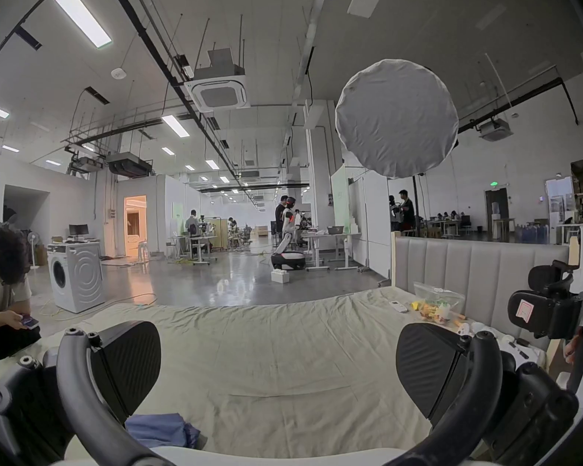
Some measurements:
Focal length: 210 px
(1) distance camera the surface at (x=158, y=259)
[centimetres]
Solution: 597.3 centimetres or so.
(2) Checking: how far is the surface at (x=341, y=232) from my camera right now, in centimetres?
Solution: It's roughly 423.8 centimetres from the lens.
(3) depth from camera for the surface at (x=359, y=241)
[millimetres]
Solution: Depth: 4225 millimetres.
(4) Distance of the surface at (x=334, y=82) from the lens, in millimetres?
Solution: The camera is 5059 millimetres from the surface at (x=334, y=82).
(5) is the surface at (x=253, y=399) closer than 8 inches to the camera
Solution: No
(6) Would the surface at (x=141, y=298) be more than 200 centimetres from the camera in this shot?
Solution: Yes
